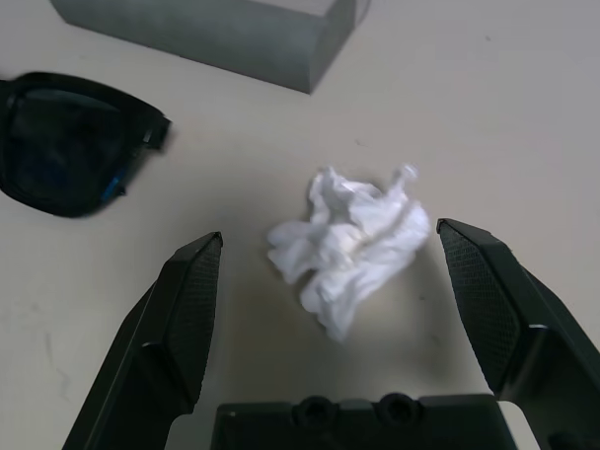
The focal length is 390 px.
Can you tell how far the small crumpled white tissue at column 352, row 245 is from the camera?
13.6 cm
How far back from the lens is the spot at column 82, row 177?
16.2 cm
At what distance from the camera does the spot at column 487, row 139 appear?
17.9 cm
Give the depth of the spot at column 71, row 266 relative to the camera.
15.6 cm
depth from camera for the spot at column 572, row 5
22.5 cm
